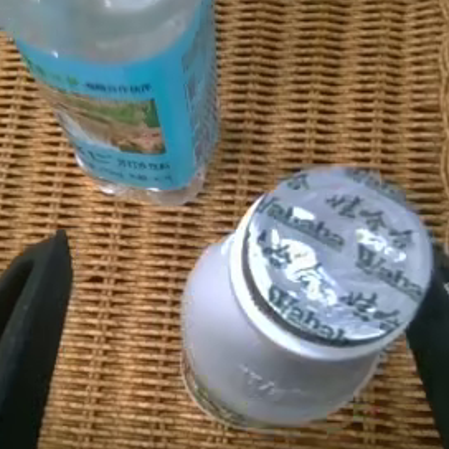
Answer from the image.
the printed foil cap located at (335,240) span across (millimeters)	34
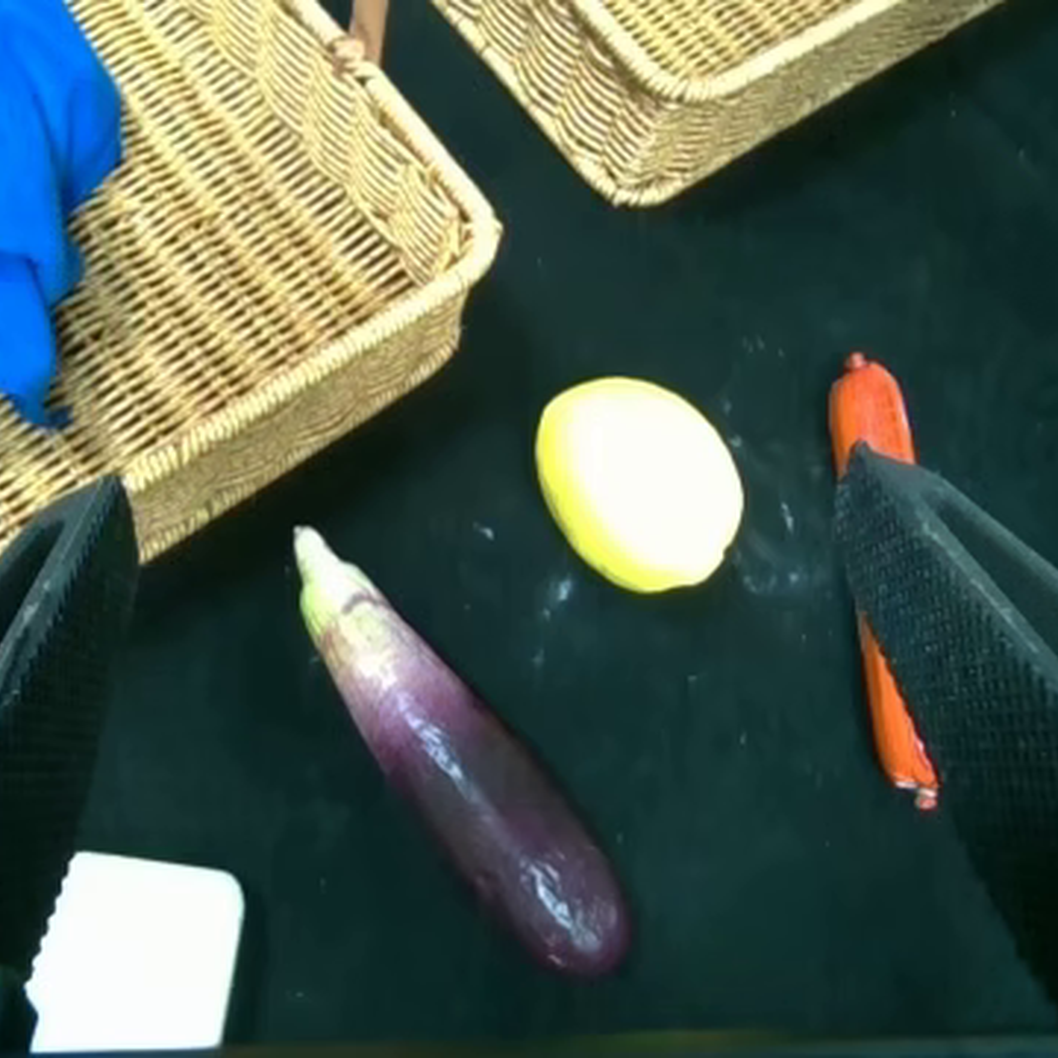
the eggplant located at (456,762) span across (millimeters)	38
